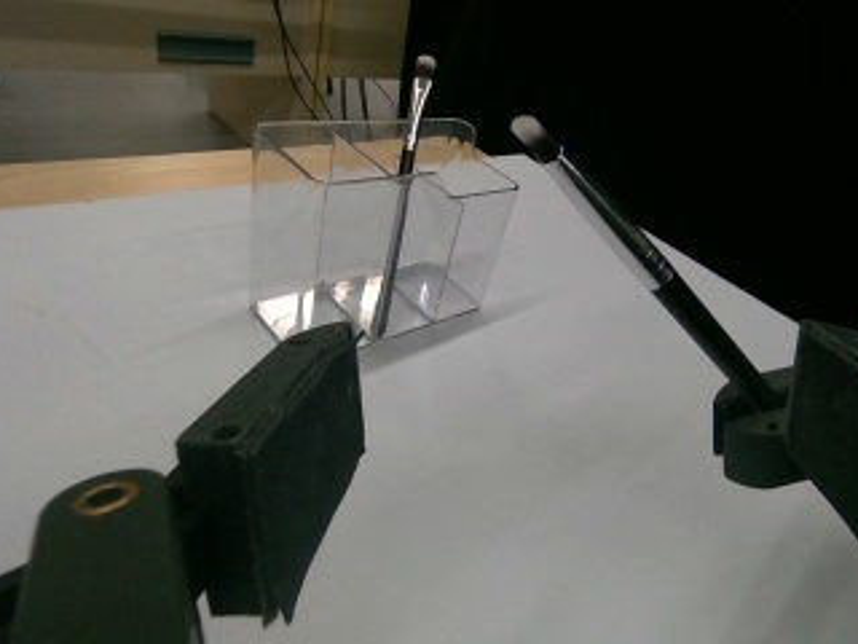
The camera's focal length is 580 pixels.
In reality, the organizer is 133 mm wide.
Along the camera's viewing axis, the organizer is 242 mm out.
